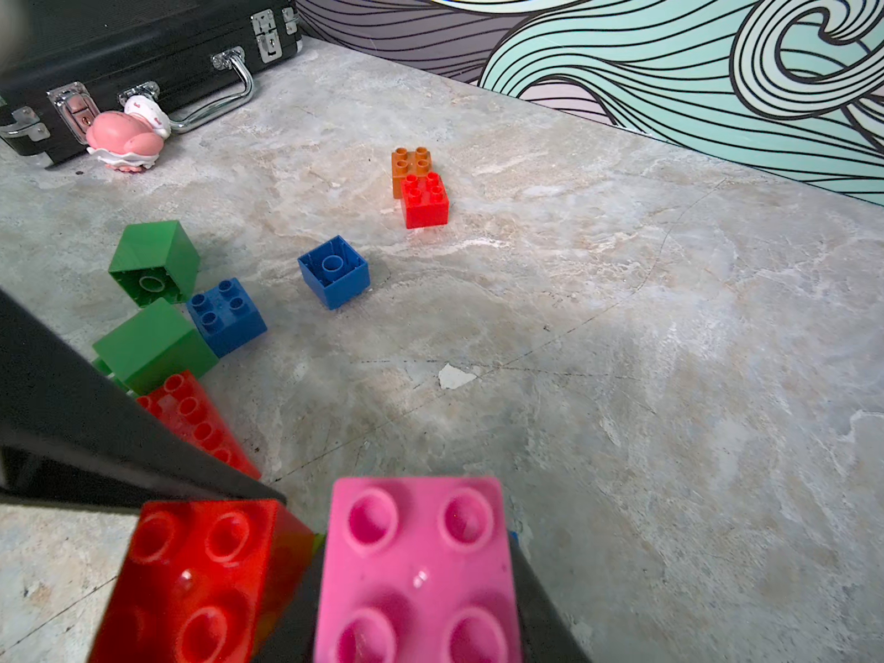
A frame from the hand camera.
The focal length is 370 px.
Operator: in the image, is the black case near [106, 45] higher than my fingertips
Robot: yes
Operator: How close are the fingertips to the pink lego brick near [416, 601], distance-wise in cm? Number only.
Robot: 3.8
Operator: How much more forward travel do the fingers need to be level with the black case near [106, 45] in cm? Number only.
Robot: 31.3
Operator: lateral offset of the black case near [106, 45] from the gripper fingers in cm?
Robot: 25.8 to the left
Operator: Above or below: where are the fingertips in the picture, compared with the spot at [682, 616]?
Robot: above
